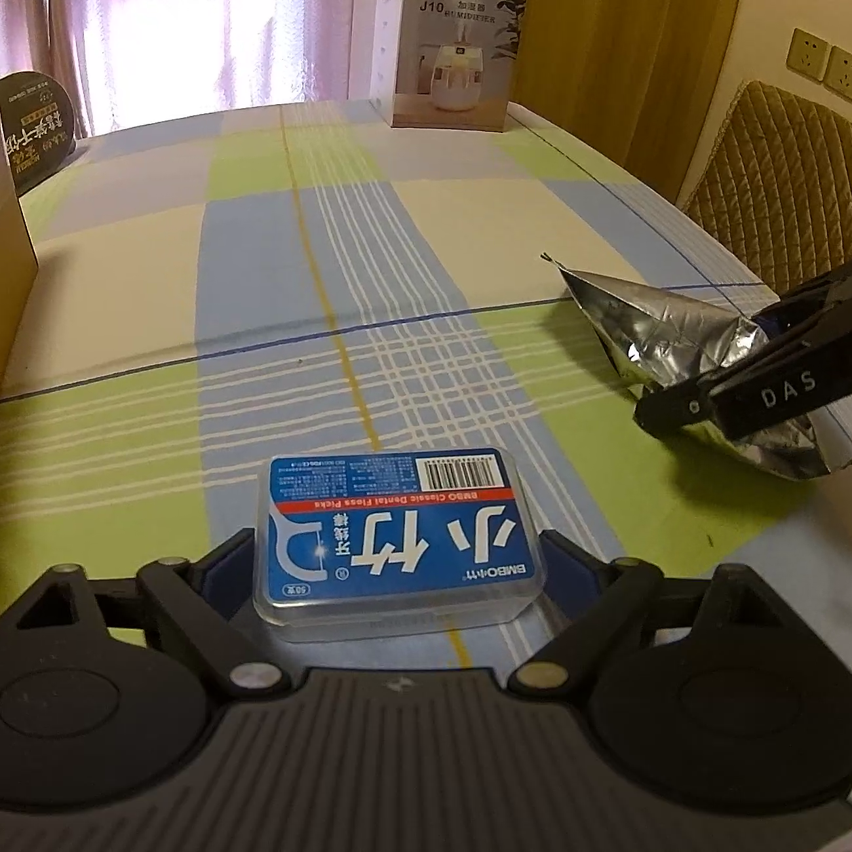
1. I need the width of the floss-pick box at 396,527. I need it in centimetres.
About 5.5 cm
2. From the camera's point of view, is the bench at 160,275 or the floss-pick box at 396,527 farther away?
The bench
